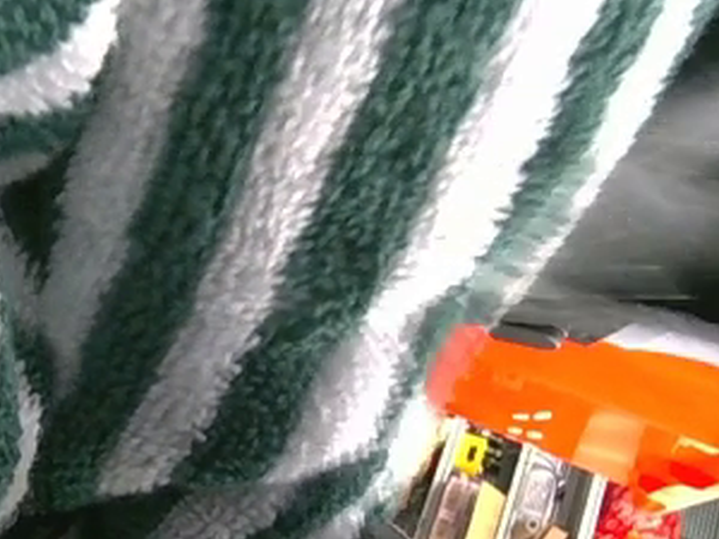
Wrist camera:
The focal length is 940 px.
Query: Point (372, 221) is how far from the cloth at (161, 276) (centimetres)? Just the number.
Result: 2.1
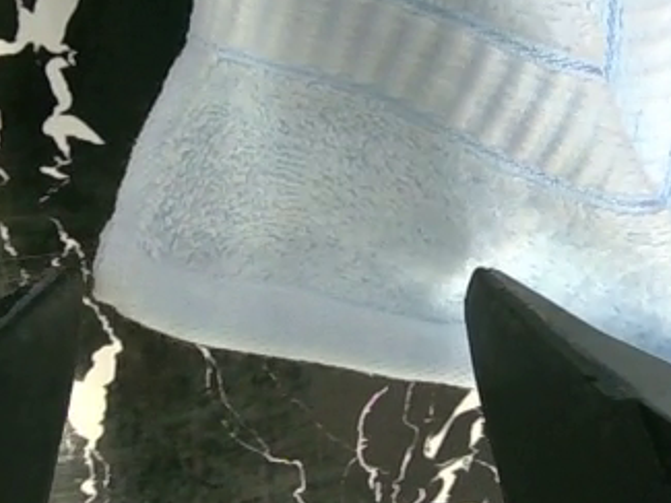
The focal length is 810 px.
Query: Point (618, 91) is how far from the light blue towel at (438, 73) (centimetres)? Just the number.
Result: 3.5
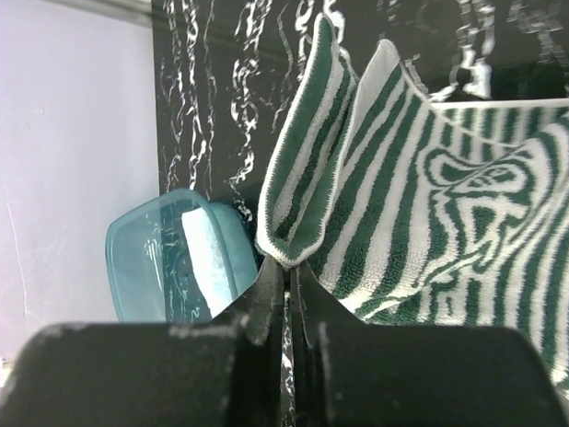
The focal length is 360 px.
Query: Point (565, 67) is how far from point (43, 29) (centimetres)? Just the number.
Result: 65.2
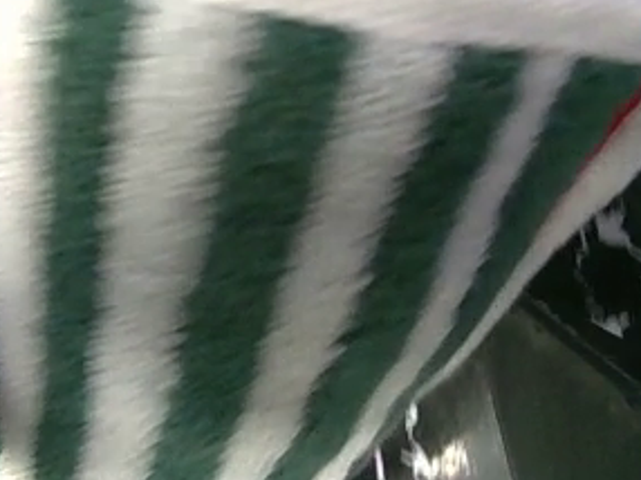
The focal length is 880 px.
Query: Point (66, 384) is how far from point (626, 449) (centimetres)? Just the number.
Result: 6.7
